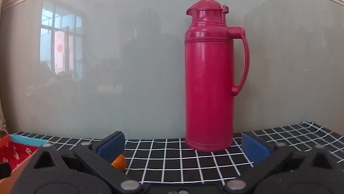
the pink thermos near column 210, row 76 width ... 6 in
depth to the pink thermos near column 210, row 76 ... 17 in
